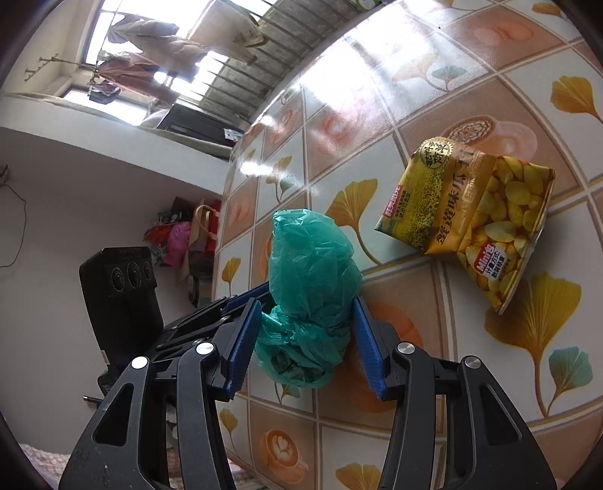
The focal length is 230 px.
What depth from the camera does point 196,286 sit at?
130.5cm

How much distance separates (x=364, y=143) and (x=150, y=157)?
4.406 feet

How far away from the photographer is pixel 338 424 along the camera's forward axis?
0.118 m

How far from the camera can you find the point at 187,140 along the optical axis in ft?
4.006

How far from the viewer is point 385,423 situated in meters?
0.095

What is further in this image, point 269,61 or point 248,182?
point 269,61

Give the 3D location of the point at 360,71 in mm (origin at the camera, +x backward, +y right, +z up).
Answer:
(-183, 54, 184)

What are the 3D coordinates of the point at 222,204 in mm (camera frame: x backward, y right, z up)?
(-385, -151, 80)

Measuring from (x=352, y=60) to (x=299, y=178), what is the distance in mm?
161

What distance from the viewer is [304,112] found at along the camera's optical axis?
0.808 ft

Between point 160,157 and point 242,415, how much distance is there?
4.487 ft

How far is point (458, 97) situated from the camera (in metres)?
0.100

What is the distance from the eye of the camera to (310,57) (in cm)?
149.8

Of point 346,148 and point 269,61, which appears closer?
point 346,148

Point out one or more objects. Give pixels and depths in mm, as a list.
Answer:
- green bag (313, 287): 118 mm
- worktop (477, 336): 77 mm

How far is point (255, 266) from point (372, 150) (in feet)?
0.537

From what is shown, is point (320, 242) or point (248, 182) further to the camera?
point (248, 182)

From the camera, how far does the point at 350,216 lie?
154 mm
